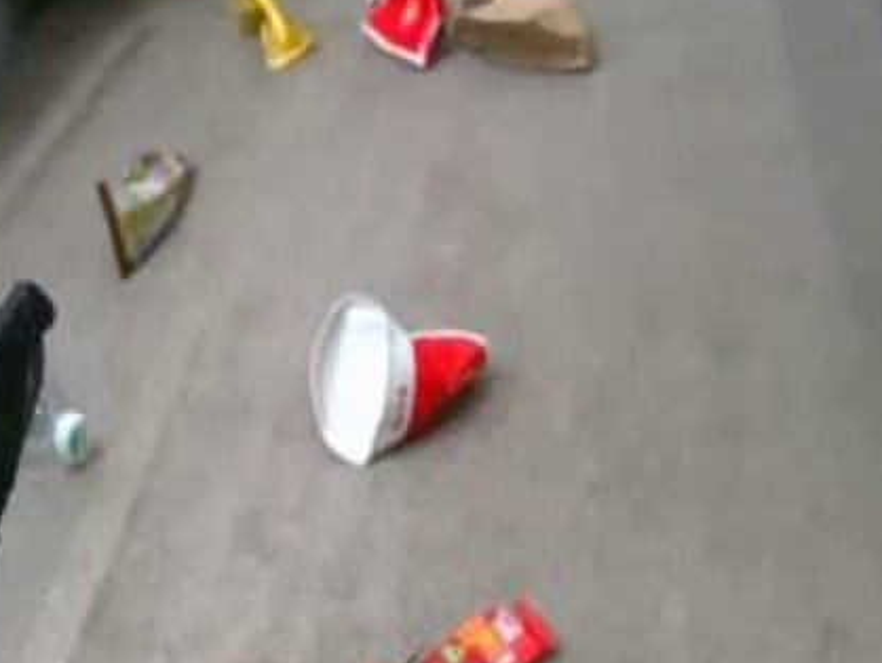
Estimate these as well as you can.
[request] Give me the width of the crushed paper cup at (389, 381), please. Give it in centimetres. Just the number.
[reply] 11.5
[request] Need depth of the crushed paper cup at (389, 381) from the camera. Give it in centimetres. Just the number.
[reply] 78.1
